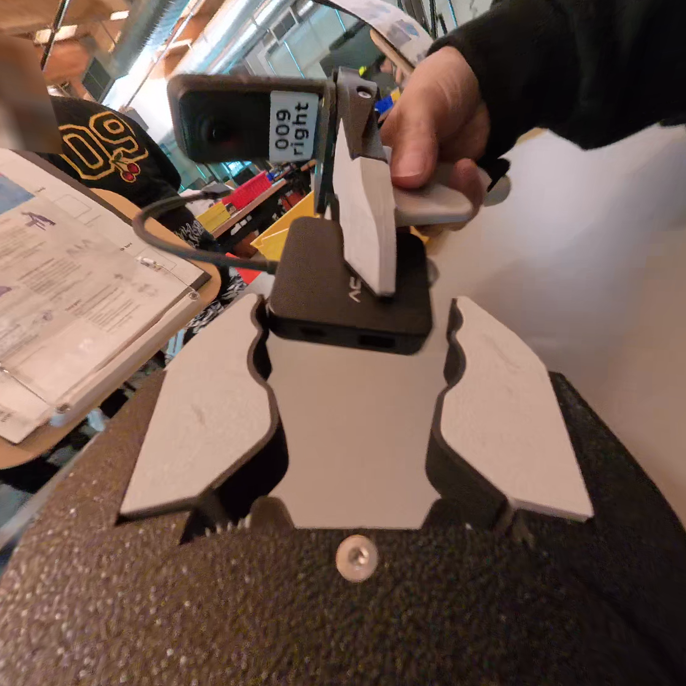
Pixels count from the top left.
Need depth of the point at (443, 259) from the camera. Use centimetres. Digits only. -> 39.9
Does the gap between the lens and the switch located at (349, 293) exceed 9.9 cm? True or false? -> True
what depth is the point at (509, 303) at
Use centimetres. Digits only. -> 28.3
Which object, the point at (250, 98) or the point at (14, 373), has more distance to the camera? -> point at (14, 373)
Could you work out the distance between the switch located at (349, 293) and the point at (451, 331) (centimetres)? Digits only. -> 3.9
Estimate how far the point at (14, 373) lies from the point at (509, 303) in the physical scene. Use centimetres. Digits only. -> 49.4
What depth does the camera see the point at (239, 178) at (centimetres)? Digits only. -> 468.5
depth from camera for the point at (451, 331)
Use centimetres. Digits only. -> 11.5
